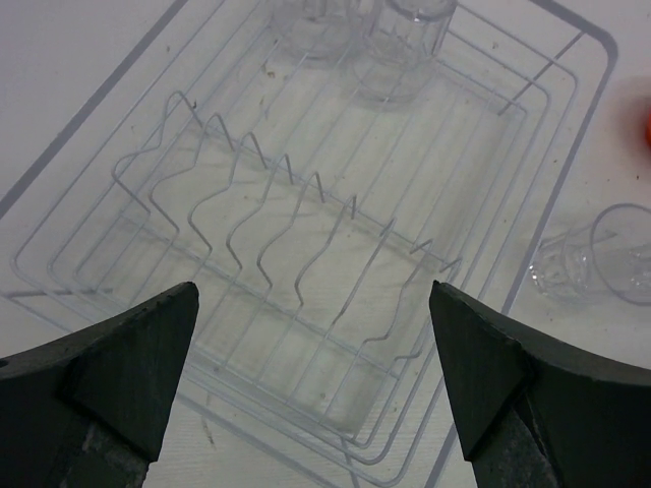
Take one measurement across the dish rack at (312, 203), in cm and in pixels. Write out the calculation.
Real size ≈ 43.0 cm
Edges: (104, 105), (520, 279)
Size in pixels = √((520 - 104)² + (279 - 105)²) = 451 px
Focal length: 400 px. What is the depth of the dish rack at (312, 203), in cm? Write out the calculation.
Distance from the camera = focal length × real size / size in pixels = 400 × 43.0 / 451 = 38.1 cm
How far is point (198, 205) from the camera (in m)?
0.359
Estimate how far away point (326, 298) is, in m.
0.357
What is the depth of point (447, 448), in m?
0.342
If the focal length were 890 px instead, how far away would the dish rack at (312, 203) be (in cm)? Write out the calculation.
Distance from the camera = focal length × real size / size in pixels = 890 × 43.0 / 451 = 84.9 cm
